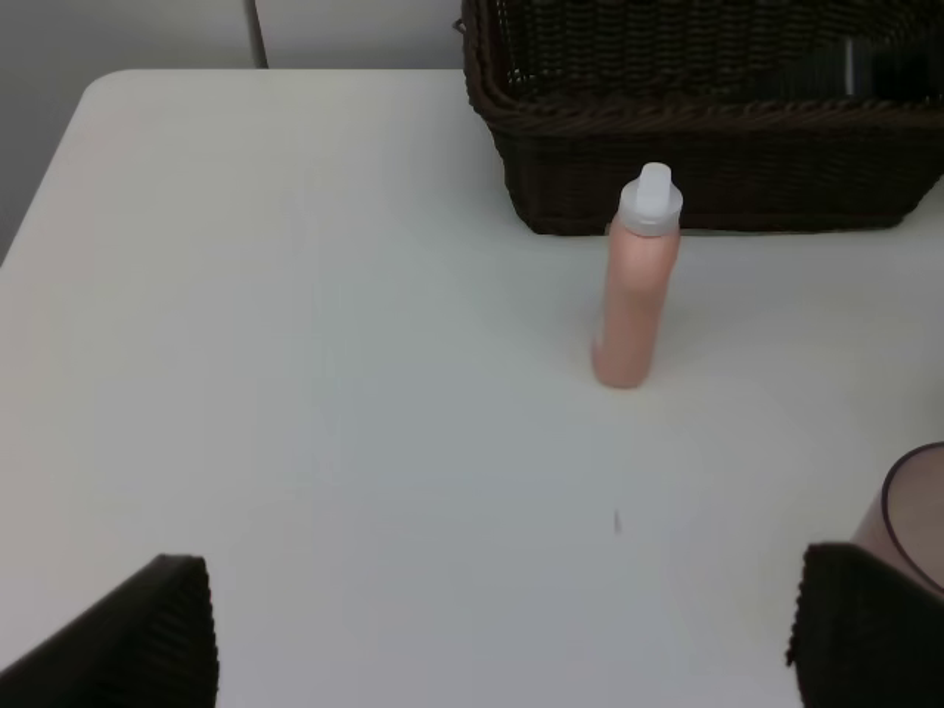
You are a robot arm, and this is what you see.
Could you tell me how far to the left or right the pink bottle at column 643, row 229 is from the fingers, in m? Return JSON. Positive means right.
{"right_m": 0.070}
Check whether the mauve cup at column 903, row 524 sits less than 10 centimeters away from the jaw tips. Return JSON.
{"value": false}
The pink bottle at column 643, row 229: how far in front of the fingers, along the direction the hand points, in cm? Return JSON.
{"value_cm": 28.1}
